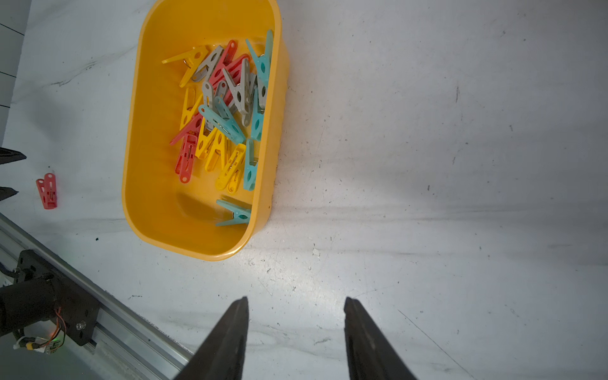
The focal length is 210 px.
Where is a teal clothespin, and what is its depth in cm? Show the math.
Position in the image: (248, 176)
Edge pixels: (249, 191), (252, 140)
Size in the image = sqrt((252 - 249)**2 + (191 - 140)**2) = 51 px
Actual size ~ 5.7 cm
Distance from the camera = focal length * actual size / size in the image = 210 * 5.7 / 51 = 23.5 cm
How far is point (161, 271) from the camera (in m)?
0.30
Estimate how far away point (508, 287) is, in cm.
18.8
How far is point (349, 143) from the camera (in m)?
0.23
